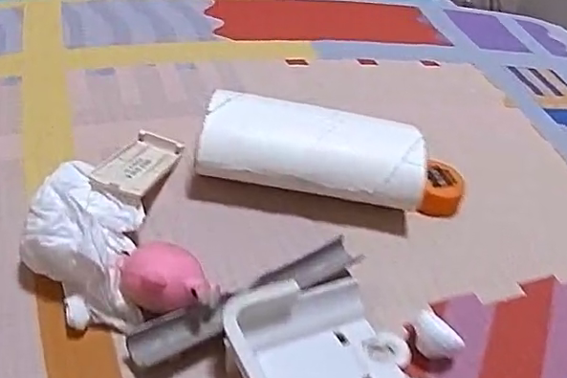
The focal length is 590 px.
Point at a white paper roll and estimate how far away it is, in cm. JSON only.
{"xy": [310, 151], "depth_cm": 24.8}
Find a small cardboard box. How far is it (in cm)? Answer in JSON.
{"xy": [138, 166], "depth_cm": 24.3}
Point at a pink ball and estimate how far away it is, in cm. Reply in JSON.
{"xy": [162, 277], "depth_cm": 18.9}
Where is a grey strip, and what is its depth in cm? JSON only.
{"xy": [177, 334], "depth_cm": 19.5}
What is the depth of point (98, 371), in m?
0.187
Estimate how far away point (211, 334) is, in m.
0.199
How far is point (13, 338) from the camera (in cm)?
18.6
